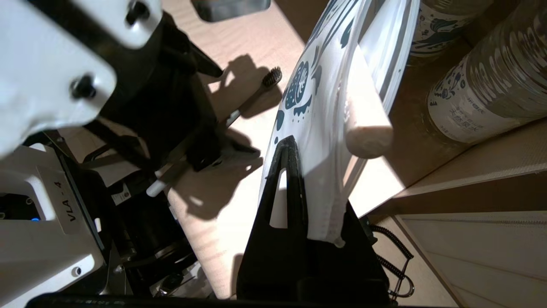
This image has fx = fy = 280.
| greater camera distance (the spot at pixel [166, 255], the spot at pixel [228, 277]) | The spot at pixel [166, 255]. |
| the spot at pixel [216, 251] depth estimate | 253 mm. |
| the spot at pixel [432, 143] observed depth | 271 mm. |
| the spot at pixel [434, 134] depth estimate | 268 mm. |
| range to the spot at pixel [490, 107] | 197 mm. |
| distance camera to the spot at pixel [280, 81] | 292 mm. |
| the spot at pixel [434, 134]–the spot at pixel [490, 107] distance | 73 mm. |
